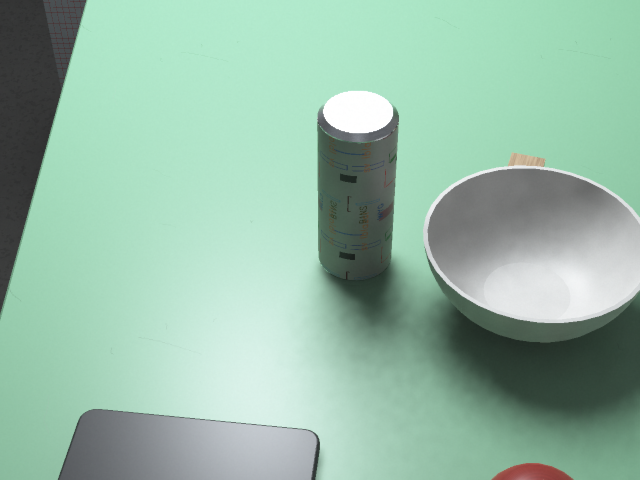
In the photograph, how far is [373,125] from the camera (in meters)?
0.70

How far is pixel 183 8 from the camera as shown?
3.442 ft

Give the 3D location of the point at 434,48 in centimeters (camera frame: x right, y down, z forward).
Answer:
(10.4, -17.4, 99.8)

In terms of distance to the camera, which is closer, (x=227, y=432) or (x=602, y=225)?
(x=227, y=432)

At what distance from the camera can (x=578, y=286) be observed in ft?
2.54

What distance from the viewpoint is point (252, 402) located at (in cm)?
70.9

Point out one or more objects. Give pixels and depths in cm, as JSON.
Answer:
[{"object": "bowl", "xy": [534, 252], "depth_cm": 79.8}]

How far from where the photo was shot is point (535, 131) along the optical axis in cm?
91.0

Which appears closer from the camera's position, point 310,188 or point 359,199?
point 359,199

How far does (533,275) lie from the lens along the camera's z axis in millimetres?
784

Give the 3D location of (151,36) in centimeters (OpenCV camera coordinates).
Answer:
(-15.5, -18.8, 101.5)

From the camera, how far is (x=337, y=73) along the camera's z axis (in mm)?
971

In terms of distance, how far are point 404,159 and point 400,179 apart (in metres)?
0.03

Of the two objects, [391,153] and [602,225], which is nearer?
[391,153]

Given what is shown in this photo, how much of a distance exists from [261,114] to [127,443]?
349 mm

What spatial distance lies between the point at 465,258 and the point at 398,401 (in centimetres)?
13.0

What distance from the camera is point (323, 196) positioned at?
2.436 ft

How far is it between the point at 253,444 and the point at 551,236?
27.4cm
